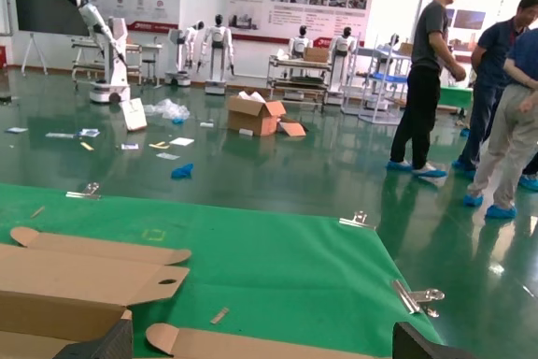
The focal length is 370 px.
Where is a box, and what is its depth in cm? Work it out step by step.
Pixel: (256, 117)
Endpoints: (228, 114), (278, 119)
Size in the image = sqrt((278 - 228)**2 + (119 - 114)**2) = 50 px
Actual size ~ 60.0 cm
Depth = focal length * actual size / size in the image = 370 * 60.0 / 50 = 444.0 cm
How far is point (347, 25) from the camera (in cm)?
570.9
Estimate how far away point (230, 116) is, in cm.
448.5
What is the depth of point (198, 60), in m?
6.123
